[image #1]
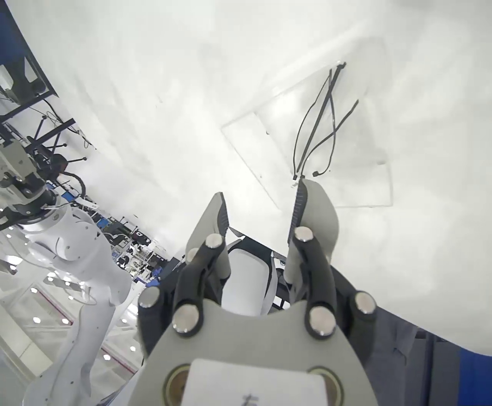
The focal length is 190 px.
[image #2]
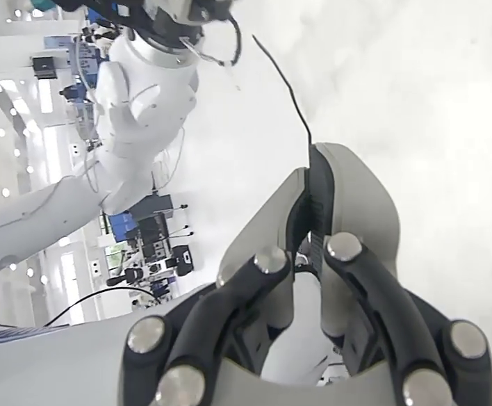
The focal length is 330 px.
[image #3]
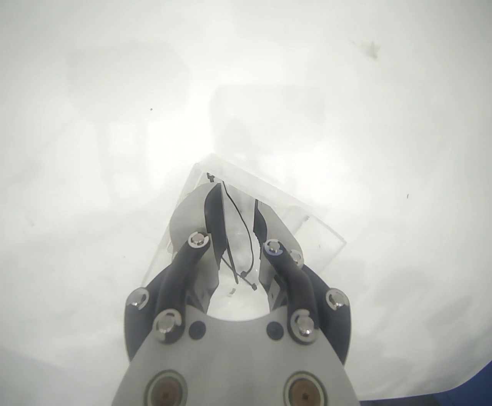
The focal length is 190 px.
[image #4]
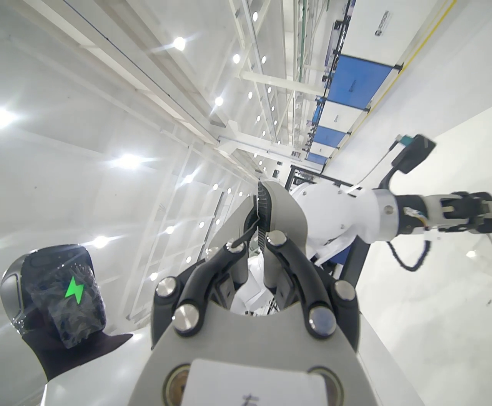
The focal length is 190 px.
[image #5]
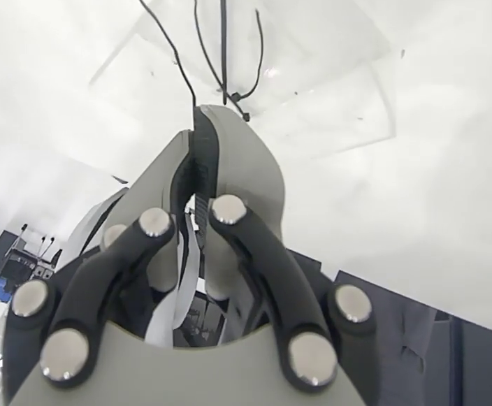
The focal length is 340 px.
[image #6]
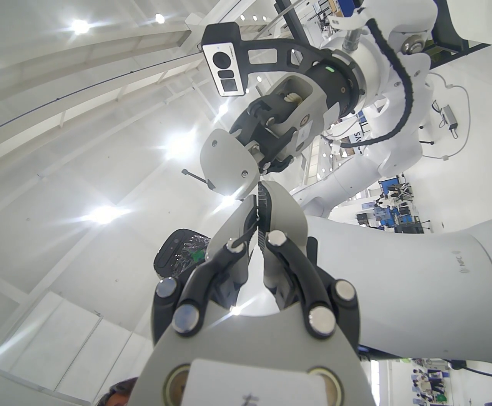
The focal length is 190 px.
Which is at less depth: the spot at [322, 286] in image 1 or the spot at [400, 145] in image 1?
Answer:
The spot at [322, 286] in image 1
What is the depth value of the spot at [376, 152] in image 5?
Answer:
19.5 cm
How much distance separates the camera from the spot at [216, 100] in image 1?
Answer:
16.3 cm
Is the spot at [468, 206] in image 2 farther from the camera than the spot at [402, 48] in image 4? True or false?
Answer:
False
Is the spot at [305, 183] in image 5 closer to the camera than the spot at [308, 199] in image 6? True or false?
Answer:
True
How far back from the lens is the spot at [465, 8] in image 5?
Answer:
11.2 cm
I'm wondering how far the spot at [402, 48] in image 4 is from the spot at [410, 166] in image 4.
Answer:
402.3 cm
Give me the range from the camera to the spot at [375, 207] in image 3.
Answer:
14.3 cm
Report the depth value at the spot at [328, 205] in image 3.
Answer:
14.2 cm
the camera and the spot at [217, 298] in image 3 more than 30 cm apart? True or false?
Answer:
False
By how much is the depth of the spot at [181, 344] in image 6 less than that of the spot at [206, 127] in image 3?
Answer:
6.7 cm
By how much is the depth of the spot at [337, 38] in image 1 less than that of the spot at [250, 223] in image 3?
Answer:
4.9 cm
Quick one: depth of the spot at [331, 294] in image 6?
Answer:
7.0 cm
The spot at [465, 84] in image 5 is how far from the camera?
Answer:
14.2 cm
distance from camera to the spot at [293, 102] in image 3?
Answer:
11.5 cm
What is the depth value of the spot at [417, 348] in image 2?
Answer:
6.3 cm
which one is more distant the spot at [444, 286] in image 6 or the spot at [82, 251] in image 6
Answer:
The spot at [82, 251] in image 6
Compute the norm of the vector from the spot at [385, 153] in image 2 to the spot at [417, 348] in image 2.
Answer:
27.4 cm
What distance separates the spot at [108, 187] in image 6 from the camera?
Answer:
373.4 cm
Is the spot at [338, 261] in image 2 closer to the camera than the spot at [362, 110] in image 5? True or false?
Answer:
True
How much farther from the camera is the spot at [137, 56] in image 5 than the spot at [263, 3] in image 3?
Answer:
6.9 cm
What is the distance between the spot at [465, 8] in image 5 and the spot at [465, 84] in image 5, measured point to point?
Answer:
3.7 cm
